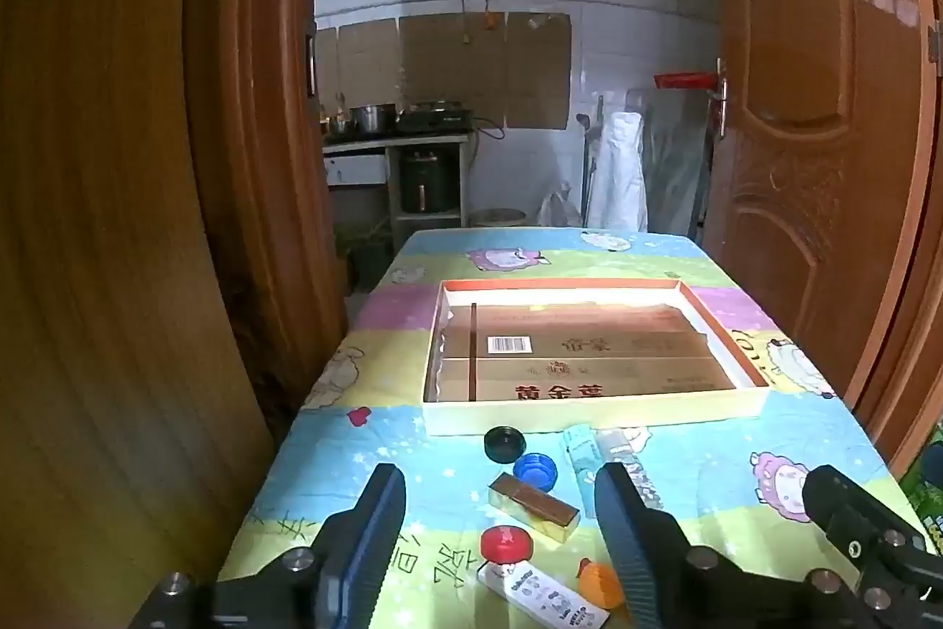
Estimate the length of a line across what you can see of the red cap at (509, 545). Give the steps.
Actual size ~ 3.1 cm
Opposite edges: (480, 545), (533, 545)
Size in the image = 533 - 480 = 53 px
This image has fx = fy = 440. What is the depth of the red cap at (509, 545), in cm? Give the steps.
Depth = focal length * actual size / size in the image = 440 * 3.1 / 53 = 25.7 cm
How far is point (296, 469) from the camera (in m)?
0.302
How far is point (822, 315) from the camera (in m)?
0.695
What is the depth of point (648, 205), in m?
1.833
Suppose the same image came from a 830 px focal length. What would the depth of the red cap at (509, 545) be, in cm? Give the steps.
Depth = focal length * actual size / size in the image = 830 * 3.1 / 53 = 48.5 cm
